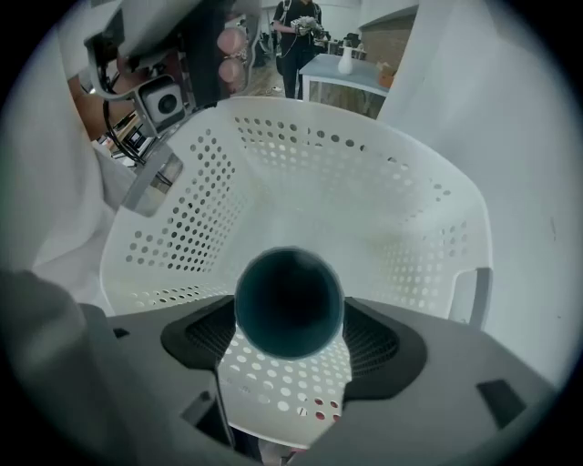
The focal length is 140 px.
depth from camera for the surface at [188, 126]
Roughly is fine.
Looks like 11 cm.

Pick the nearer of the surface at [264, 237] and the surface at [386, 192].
The surface at [386, 192] sits closer.

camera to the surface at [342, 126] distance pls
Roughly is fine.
Its depth is about 11 cm.

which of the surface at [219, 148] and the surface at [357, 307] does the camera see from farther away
The surface at [219, 148] sits farther back.

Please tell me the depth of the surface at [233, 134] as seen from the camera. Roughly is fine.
I'd estimate 16 cm.

